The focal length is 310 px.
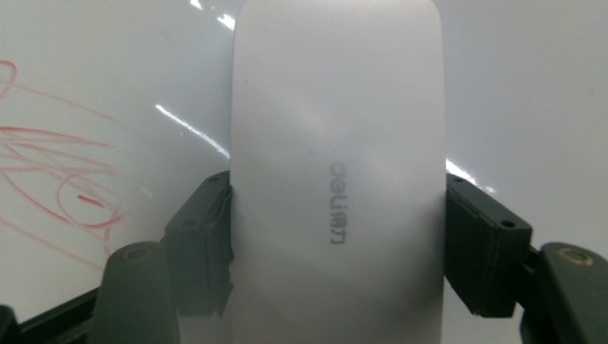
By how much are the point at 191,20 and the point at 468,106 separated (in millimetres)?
119

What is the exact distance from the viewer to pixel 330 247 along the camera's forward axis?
0.273 ft

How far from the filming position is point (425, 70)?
0.280 ft

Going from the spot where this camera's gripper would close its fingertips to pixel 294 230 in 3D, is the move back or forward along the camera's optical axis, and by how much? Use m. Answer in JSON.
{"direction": "back", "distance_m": 0.029}

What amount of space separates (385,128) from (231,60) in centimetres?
6.9

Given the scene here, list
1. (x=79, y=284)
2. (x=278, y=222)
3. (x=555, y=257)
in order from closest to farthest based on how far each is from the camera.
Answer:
(x=555, y=257)
(x=278, y=222)
(x=79, y=284)

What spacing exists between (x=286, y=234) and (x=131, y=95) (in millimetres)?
86

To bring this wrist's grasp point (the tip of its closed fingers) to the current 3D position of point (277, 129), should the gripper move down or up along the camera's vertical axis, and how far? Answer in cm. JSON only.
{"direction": "up", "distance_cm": 1.8}

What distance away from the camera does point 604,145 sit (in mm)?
133

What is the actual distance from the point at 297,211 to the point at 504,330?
0.109m

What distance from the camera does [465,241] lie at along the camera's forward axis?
0.251 ft

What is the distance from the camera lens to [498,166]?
5.20 inches

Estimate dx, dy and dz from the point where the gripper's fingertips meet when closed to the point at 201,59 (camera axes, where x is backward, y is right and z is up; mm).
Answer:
(-8, -48, 50)

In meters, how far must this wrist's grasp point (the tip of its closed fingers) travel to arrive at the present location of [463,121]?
0.068

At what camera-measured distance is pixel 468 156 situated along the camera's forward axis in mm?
132

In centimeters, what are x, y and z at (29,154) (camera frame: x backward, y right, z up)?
(-12.0, -10.7, 0.7)

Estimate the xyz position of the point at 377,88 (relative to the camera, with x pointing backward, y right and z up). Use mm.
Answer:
(-85, 20, 23)

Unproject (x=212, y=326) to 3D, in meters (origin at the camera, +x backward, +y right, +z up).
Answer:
(-0.099, -0.029, -0.049)

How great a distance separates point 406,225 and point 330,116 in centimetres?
3.6

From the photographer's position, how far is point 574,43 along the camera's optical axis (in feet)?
0.433

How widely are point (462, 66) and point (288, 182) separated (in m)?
0.099

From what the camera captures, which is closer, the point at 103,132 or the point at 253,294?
the point at 253,294

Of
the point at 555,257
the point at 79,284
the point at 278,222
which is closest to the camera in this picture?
the point at 555,257

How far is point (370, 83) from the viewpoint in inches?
3.35

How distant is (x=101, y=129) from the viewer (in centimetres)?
12.0

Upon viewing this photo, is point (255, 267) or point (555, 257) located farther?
point (255, 267)

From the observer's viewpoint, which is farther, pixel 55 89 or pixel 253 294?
pixel 55 89
